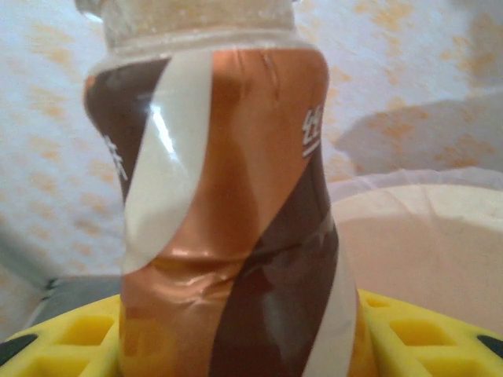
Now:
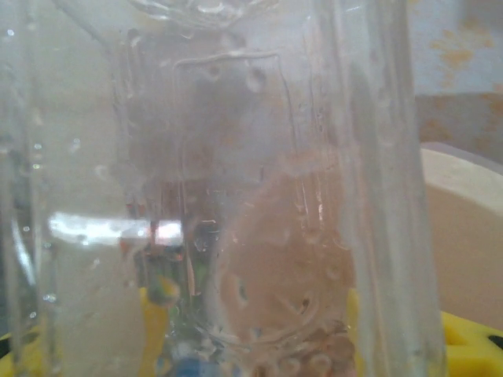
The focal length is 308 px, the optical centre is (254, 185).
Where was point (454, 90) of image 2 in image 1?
[487, 99]
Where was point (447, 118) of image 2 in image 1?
[487, 131]
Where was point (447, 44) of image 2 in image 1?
[462, 51]
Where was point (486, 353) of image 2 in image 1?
on the gripper
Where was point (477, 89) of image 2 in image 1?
out of view
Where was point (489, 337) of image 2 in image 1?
on the gripper
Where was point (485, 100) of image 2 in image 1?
out of view
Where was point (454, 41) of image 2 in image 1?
[471, 46]
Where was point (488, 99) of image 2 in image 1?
out of view
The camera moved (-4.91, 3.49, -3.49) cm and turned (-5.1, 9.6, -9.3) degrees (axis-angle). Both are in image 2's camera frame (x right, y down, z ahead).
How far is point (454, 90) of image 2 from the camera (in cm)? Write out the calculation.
Match in image 1: (487, 99)
Lens distortion: small
With the camera's turn undone = (487, 99) rotated by (5.1, -9.6, 9.3) degrees = (430, 112)
Disparity in x = 430 - 454 = -24 px
Pixels from centre = 430 - 254 = 176 px
Depth = (focal length · move right - pixels from centre · move ahead) / disparity = (308 · (-4.91) - 176 · (-3.49)) / (-24) = (-1512.28 - (-614.24)) / (-24) = -898.04 / (-24) = 37.4 cm
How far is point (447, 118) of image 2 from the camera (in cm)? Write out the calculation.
Match in image 1: (487, 131)
Lens distortion: small
With the camera's turn undone = (487, 131) rotated by (5.1, -9.6, 9.3) degrees = (424, 141)
Disparity in x = 424 - 447 = -23 px
Pixels from centre = 424 - 254 = 170 px
Depth = (focal length · move right - pixels from centre · move ahead) / disparity = (308 · (-4.91) - 170 · (-3.49)) / (-23) = (-1512.28 - (-593.3)) / (-23) = -918.98 / (-23) = 40.0 cm
